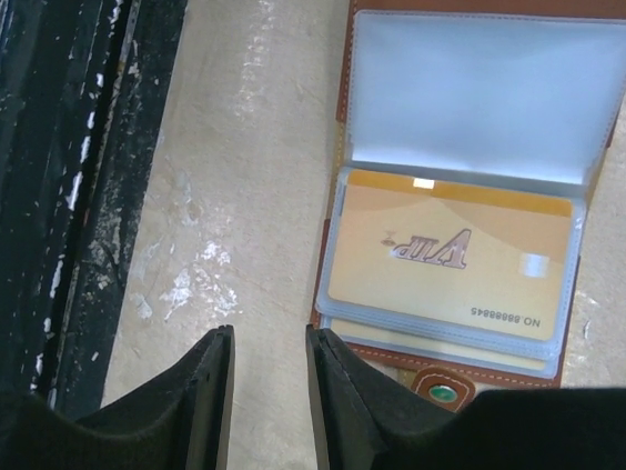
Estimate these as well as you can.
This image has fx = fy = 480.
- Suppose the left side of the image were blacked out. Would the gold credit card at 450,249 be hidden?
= no
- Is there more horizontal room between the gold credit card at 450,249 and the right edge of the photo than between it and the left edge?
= no
